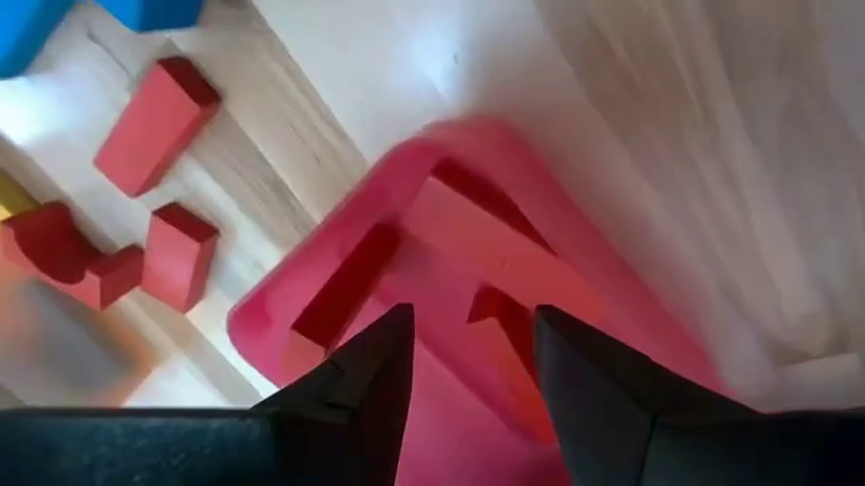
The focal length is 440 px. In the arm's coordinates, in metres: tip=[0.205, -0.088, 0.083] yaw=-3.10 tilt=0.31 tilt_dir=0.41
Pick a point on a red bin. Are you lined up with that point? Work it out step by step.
Red bin: pixel (446, 270)
Spot straight below the gripper: (515, 219)
Error right in the picture ≈ -0.030 m
Error up in the picture ≈ -0.033 m
Picture right, in the arm's axes = (cos(yaw), sin(yaw)) = (cos(-3.10), sin(-3.10)) = (-0.999, -0.042)
Picture up, in the arm's axes = (-sin(yaw), cos(yaw)) = (0.042, -0.999)
Move = error right * picture right + error up * picture up = -0.030 * (-0.999, -0.042) + (-0.033) * (0.042, -0.999) = (0.029, 0.034) m
Target = tip + move = (0.205, -0.088) + (0.029, 0.034) = (0.234, -0.054) m
Distance to move = sqrt(0.029^2 + 0.034^2) = 0.045 m
Lined up (within 0.02 m)? 0.045 >= 0.02, so no
